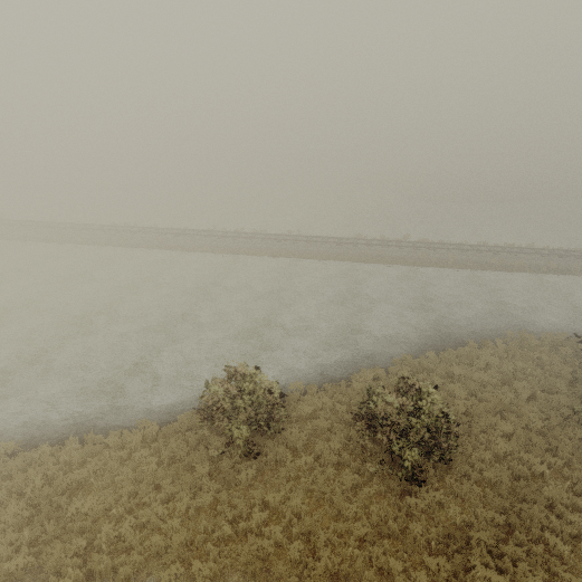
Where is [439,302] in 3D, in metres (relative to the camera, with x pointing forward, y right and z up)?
(23.84, 10.20, -0.73)

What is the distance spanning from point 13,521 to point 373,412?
1075 cm

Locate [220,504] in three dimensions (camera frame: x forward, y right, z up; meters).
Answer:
(11.04, -2.03, -6.26)

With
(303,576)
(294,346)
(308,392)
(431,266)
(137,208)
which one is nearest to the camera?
(303,576)

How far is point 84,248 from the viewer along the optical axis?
3419 cm

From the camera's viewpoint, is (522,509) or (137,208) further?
(137,208)

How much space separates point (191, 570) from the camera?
30.6ft

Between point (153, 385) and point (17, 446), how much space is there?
4.75m

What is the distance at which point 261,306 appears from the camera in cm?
2352

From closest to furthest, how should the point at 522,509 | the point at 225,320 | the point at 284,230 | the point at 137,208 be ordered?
the point at 522,509 < the point at 225,320 < the point at 284,230 < the point at 137,208

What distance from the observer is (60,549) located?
980 cm

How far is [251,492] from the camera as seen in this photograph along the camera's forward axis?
1100 centimetres

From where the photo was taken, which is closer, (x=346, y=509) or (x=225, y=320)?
(x=346, y=509)

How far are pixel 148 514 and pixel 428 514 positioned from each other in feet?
26.4

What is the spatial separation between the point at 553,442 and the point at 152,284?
24928 millimetres

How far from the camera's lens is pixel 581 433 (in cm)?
1256

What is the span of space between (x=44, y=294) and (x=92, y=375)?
1193 centimetres

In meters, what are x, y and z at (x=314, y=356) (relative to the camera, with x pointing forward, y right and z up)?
(18.18, 1.24, -3.29)

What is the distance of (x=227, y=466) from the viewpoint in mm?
11973

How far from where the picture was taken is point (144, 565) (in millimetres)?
9606

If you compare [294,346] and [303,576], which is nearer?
[303,576]
